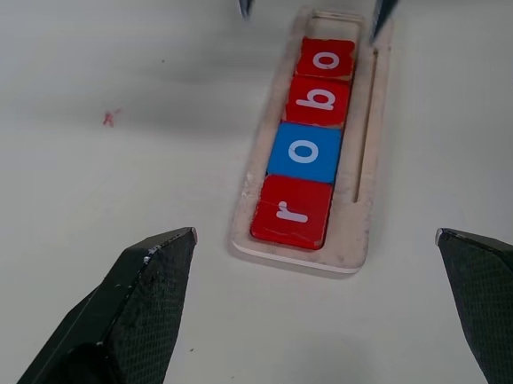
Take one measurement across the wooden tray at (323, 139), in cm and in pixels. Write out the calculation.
True span ~ 5.9 cm
Edge pixels: (260, 127), (378, 150)
Span in the image = sqrt((378 - 260)**2 + (150 - 127)**2) = 120 px
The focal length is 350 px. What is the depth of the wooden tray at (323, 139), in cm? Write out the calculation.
Depth = focal length * true span / span in the image = 350 * 5.9 / 120 = 17.2 cm
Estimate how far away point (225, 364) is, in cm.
13.1
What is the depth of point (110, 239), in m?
0.15
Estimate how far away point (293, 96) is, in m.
0.18
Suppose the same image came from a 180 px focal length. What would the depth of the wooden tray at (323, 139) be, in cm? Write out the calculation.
Depth = focal length * true span / span in the image = 180 * 5.9 / 120 = 8.8 cm
